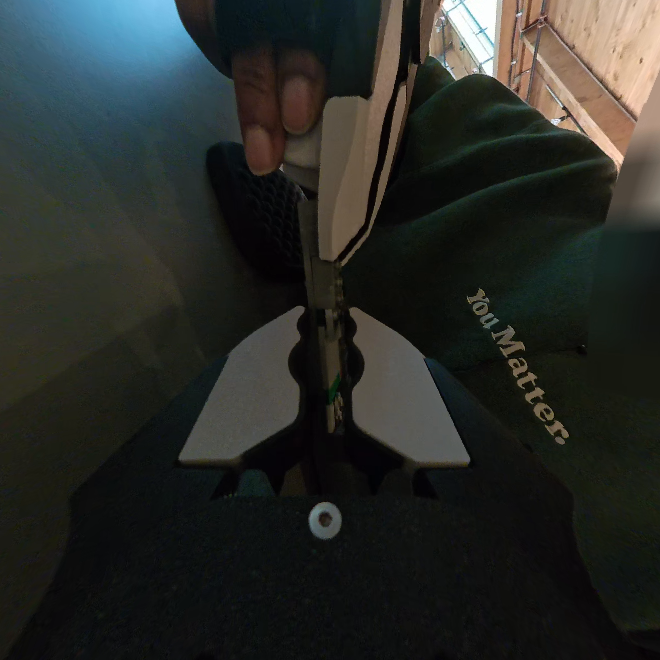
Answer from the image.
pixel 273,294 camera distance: 0.257m
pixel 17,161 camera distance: 0.107m
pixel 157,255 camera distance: 0.155m
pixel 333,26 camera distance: 0.086m
